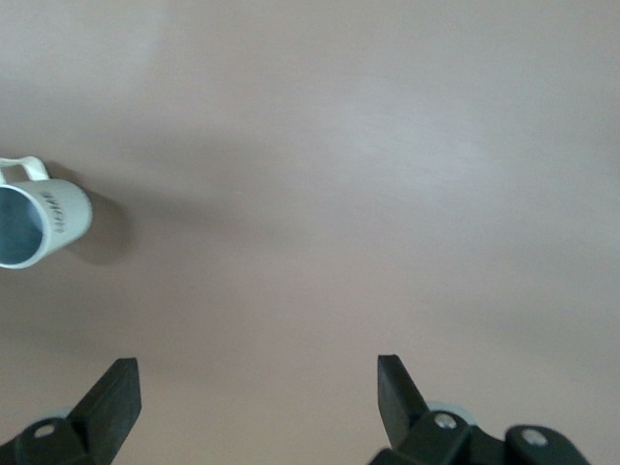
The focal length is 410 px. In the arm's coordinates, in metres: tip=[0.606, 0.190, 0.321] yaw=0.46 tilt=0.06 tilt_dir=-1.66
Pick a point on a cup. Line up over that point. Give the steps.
Cup: at (15, 223)
Where the gripper would land: (284, 219)
Offset right in the picture ≈ -0.289 m
Offset up in the picture ≈ 0.007 m
Picture right, in the arm's axes = (cos(yaw), sin(yaw)) = (cos(0.46), sin(0.46)) = (0.896, 0.444)
Picture up, in the arm's axes = (-sin(yaw), cos(yaw)) = (-0.444, 0.896)
Move = offset right × picture right + offset up × picture up = -0.289 × (0.896, 0.444) + 0.007 × (-0.444, 0.896) = (-0.262, -0.122) m
New position = tip + move = (0.606, 0.190) + (-0.262, -0.122) = (0.344, 0.068) m
Distance to move = √((-0.262)² + (-0.122)²) = 0.289 m
Lined up before moving (within 0.02 m)? 0.289 ≥ 0.02, so no
